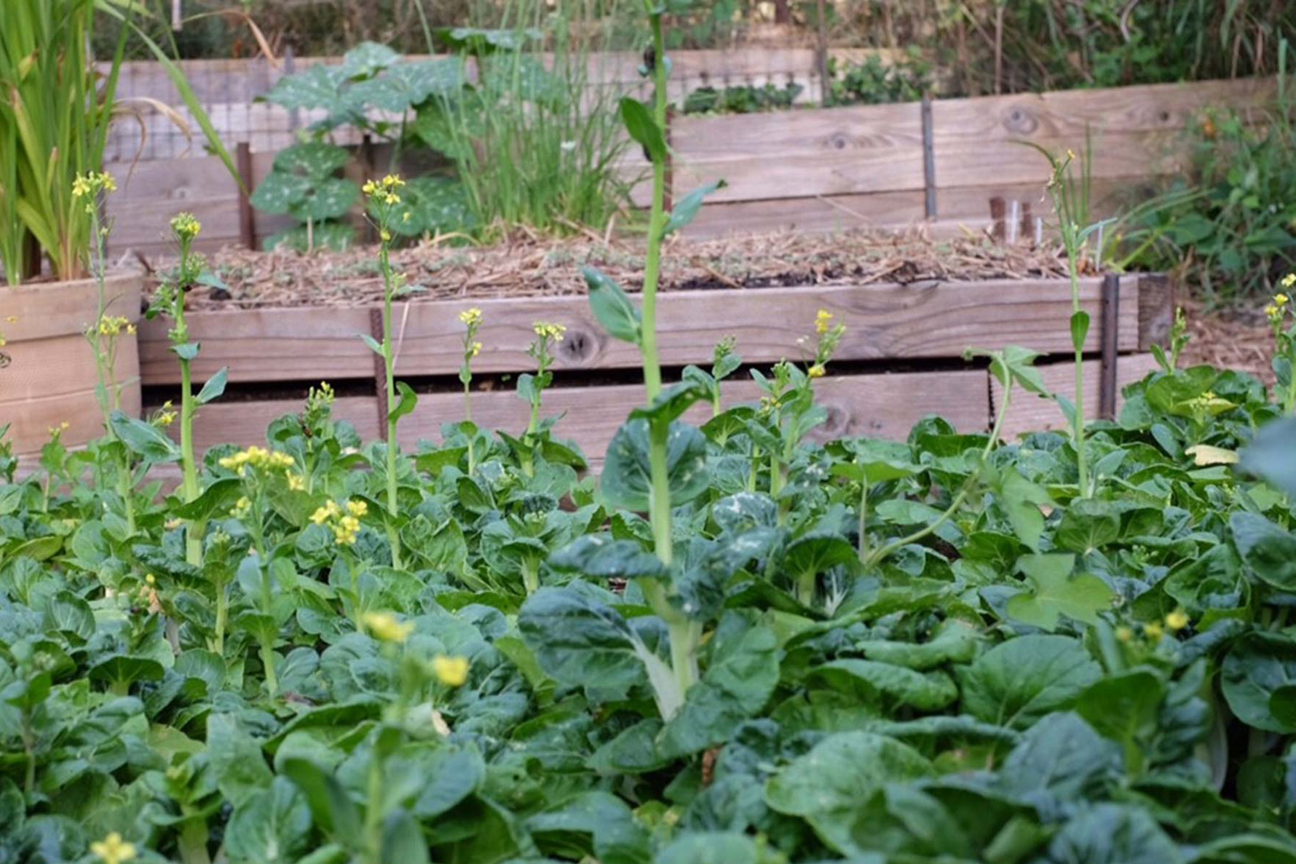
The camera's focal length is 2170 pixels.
* **max dimension of the raised garden bed at <700, 306>:** 5.7 feet
* **max dimension of the thick green flower stalk at <385, 345>:** 1.7 feet
* **direct distance the raised garden bed at <700, 306>–the thick green flower stalk at <385, 345>:** 3.1 feet
